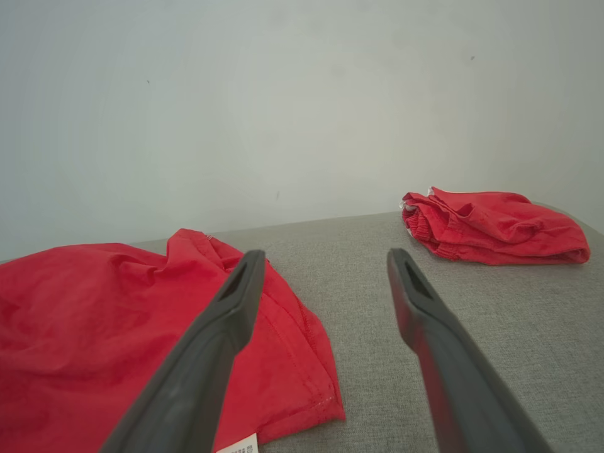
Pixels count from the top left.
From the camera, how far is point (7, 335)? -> 10.5 inches
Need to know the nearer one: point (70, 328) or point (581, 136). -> point (70, 328)
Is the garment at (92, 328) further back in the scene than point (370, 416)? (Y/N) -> Y
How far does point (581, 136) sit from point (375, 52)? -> 15.7 inches
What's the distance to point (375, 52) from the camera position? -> 19.0 inches
